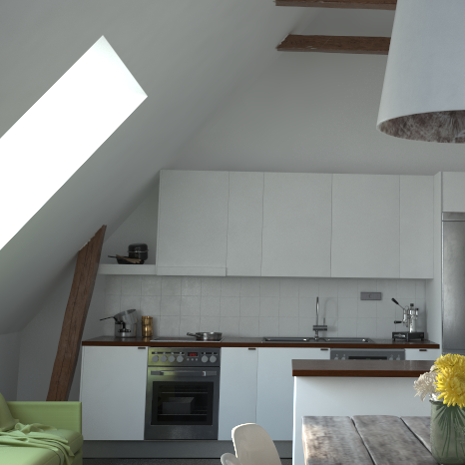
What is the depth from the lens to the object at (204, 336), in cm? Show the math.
Edges: (186, 335), (222, 336)
Physical size across the view ≈ 30.3 cm
Apparent size = √((222 − 186)² + (336 − 335)²) = 36 px
Focal length ≈ 880 px
Distance from the camera = focal length × physical size ÷ apparent size = 880 × 30.3 ÷ 36 = 740.7 cm
